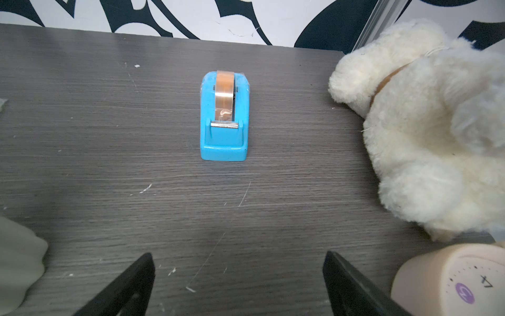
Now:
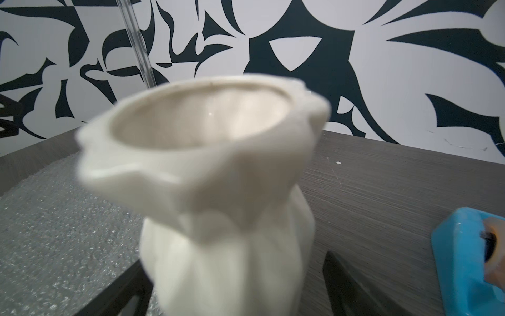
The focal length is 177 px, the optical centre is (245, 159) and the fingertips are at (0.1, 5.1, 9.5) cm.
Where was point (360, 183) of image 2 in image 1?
[157, 80]
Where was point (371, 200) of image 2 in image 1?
[164, 93]
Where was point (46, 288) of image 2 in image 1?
out of view
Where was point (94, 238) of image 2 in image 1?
out of view
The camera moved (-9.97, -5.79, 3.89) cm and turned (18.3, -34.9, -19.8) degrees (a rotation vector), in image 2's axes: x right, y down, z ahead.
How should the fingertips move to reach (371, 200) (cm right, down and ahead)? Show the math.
Match in image 1: (164, 93)
Lens distortion: small
Without the rotation = (164, 93) rotated by (-18.3, 34.9, 19.8) degrees = (292, 152)
Shift in x = 292 − 371 = -79 px
Pixels from centre = 292 − 245 = 47 px
Depth = (focal length × move right − pixels from centre × move ahead) / shift = (177 × (-9.97) − 47 × 3.89) / (-79) = (-1764.69 − 182.83) / (-79) = -1947.52 / (-79) = 24.7 cm
Right of the camera ≈ 17.7 cm
Down from the camera ≈ 5.3 cm
Offset = (right, down, depth) − fingertips = (17.7, 5.3, 24.7) − (0.1, 5.1, 9.5) = (17.6, 0.2, 15.2) cm
Between the fingers? no
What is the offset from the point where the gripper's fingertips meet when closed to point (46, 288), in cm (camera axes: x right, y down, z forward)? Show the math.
Match in image 1: out of view, so can't triangulate
Estimated depth ≈ 18.5 cm
Right of the camera ≈ -20.9 cm
Down from the camera ≈ 12.7 cm
Offset = (right, down, depth) − fingertips = (-20.9, 12.7, 18.5) − (0.1, 5.1, 9.5) = (-21.0, 7.6, 9.0) cm
Between the fingers? no
